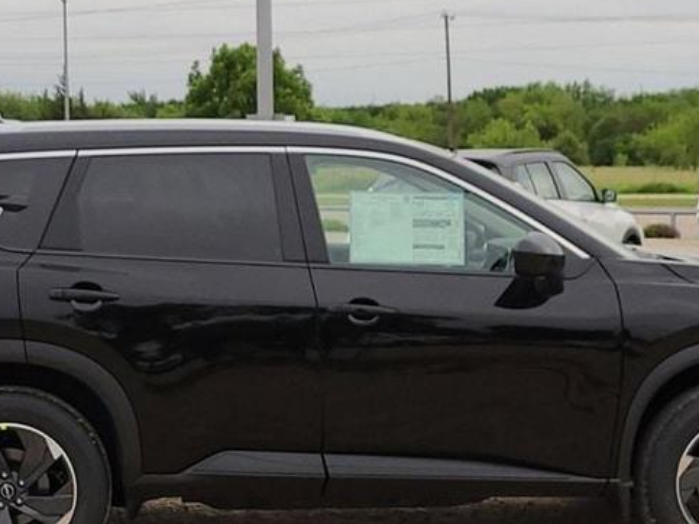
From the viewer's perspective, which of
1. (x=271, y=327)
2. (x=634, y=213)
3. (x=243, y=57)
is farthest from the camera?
(x=243, y=57)

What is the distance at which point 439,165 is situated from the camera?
676cm

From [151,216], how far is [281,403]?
0.88 metres

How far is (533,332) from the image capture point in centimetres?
662

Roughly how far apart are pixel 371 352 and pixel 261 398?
0.45 meters

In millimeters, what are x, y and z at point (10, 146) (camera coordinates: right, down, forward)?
(-1294, -439, 6725)

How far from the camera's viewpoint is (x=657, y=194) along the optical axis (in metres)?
55.6

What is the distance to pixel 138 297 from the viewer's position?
6.54m

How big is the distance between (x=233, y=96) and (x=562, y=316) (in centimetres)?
5699

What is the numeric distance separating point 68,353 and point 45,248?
43 cm

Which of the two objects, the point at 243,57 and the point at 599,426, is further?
the point at 243,57

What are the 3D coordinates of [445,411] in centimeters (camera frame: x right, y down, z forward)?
(36, 56, 661)

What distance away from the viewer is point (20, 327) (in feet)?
21.3

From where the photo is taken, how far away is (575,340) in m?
6.62

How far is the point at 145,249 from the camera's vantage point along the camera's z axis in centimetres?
667

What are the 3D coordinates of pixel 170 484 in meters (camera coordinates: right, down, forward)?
(-0.68, 0.84, 6.57)

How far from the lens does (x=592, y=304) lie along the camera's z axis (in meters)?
6.65

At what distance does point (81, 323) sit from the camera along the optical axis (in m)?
6.50

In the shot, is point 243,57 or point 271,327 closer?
point 271,327

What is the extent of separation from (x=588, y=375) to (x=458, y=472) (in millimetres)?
614

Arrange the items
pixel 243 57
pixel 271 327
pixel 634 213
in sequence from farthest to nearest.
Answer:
pixel 243 57
pixel 634 213
pixel 271 327

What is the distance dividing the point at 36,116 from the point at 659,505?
70.8m
